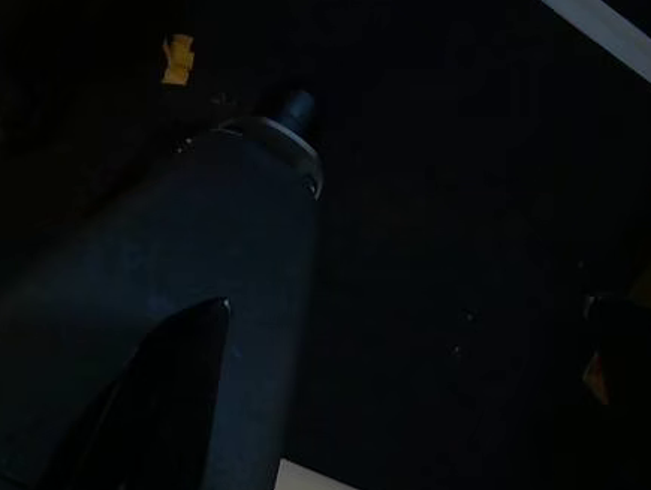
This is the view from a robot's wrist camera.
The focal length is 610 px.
camera to the spot at x=636, y=276 distance pls
Use mm. Number only.
Answer:
609
what depth is the spot at x=566, y=57 at
Use mm. Number only.
Answer:
557
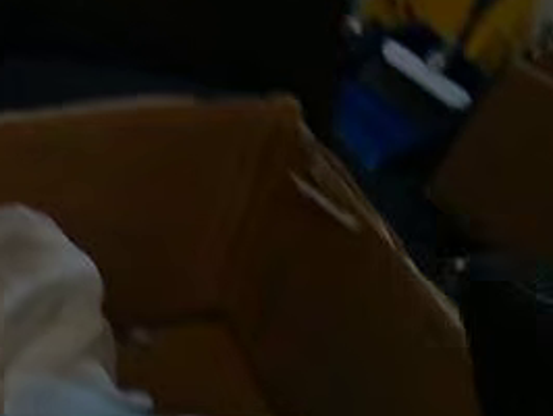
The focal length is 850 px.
camera to the spot at x=468, y=290 distance pls
Use mm. Number only.
Answer:
104
what depth is the spot at x=346, y=231 at
Use mm. Number only.
Answer:
436
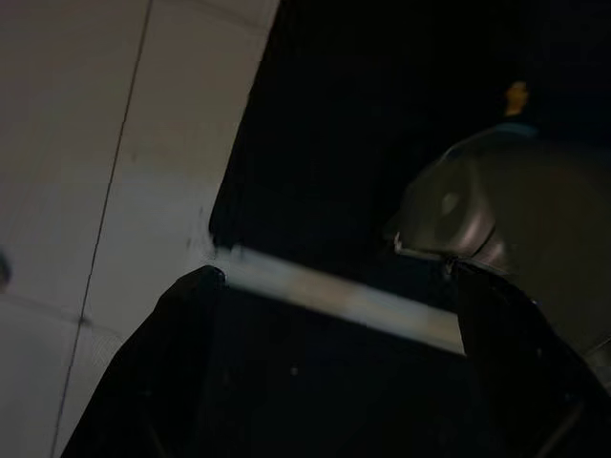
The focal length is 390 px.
camera to the spot at x=117, y=119 distance pls
Use mm. Number only.
Answer:
580
what depth is the spot at x=246, y=224 at
Use mm. Number only.
Answer:
589
